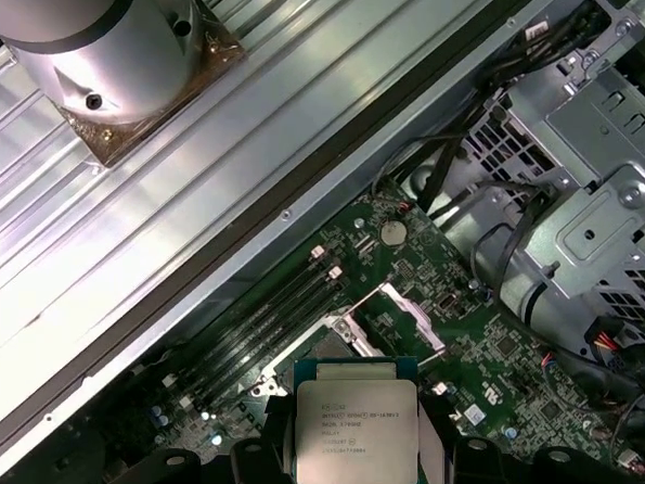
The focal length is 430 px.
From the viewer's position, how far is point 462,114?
0.327m

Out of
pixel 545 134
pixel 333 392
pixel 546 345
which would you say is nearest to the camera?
pixel 333 392

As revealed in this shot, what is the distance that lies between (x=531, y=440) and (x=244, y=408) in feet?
0.725

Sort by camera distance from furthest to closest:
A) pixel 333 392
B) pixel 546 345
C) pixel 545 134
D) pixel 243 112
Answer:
pixel 243 112, pixel 546 345, pixel 545 134, pixel 333 392

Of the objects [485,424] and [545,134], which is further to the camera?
[485,424]

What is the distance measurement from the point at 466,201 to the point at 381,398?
0.809 feet

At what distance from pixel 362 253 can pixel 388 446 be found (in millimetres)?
204

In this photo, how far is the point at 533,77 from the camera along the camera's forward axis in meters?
0.263

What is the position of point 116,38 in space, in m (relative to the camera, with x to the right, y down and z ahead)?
(-0.141, -0.139, 0.294)

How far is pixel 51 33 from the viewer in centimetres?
27.0

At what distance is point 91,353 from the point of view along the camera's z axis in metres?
0.189

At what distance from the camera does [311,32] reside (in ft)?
1.247

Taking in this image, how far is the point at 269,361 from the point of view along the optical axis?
333 mm

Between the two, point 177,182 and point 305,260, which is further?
point 177,182

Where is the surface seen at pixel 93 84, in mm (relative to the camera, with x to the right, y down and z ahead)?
(-173, -120, 326)

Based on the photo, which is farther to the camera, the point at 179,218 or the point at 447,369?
the point at 179,218

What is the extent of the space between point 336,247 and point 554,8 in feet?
0.680

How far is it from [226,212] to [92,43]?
152mm

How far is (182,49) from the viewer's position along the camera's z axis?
0.348 meters

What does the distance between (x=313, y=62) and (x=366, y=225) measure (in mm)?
155

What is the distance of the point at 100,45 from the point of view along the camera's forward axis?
29.1cm

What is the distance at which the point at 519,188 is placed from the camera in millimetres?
308

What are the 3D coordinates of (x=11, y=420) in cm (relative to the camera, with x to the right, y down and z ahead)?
(-13.7, 7.8, 18.8)
